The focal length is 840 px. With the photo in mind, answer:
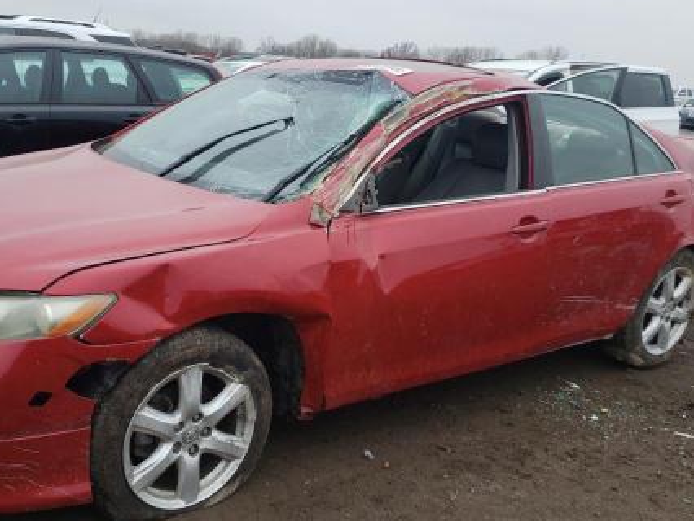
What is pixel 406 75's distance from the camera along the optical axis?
3.80m

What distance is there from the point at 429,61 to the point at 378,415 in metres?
1.82

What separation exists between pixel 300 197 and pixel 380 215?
35 cm

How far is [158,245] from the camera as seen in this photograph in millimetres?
2745

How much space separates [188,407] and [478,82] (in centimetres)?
202

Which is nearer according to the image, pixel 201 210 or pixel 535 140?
pixel 201 210

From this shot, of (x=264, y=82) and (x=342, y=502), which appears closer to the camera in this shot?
(x=342, y=502)

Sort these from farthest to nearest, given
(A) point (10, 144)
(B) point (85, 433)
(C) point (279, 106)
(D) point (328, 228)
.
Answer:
(A) point (10, 144) > (C) point (279, 106) > (D) point (328, 228) > (B) point (85, 433)

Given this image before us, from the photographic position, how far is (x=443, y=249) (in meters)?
3.50

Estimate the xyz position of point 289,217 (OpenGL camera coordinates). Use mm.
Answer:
(-213, 158, -3085)

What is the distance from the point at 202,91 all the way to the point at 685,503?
2.96 metres

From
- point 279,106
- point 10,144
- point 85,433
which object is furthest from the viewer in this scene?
point 10,144

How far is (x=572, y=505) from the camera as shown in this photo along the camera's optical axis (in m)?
3.43

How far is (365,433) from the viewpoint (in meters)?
3.83

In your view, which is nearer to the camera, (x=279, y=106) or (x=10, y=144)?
(x=279, y=106)

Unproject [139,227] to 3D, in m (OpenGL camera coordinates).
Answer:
(-0.70, 0.11, -2.82)

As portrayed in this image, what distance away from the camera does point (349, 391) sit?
3331mm

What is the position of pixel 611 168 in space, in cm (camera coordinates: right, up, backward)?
(136, 47, -446)

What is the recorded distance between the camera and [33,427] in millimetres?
2522

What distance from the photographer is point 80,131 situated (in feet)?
23.4

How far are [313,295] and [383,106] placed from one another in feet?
3.13

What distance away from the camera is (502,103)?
394cm

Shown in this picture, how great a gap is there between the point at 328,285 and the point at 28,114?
4.77 metres
